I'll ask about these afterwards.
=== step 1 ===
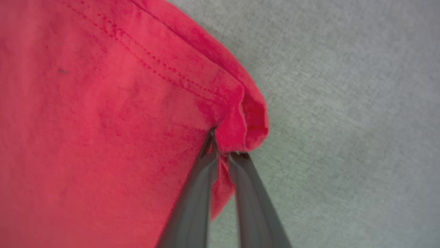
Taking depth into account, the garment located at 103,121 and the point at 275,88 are 95 mm apart.
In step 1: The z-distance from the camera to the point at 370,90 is 101 mm.
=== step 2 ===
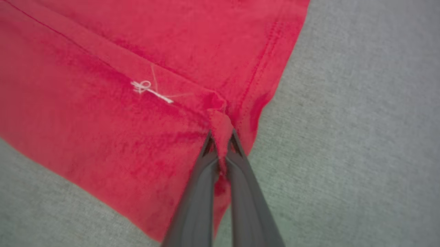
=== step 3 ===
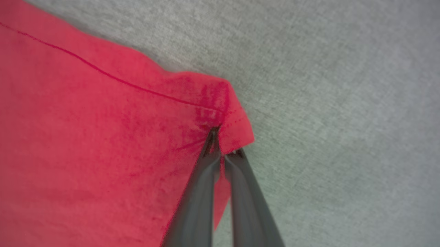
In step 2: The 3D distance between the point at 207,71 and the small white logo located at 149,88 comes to 37 mm.
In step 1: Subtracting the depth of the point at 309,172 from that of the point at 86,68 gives -23 mm.
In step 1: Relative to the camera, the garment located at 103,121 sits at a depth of 91 mm.
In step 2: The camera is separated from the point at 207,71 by 109 mm.
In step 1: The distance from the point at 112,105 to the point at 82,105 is 17 mm.
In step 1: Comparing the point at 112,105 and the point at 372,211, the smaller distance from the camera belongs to the point at 112,105.
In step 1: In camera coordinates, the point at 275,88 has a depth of 93 mm.
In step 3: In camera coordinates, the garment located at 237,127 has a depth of 87 mm.
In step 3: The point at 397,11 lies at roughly 81 mm from the camera.
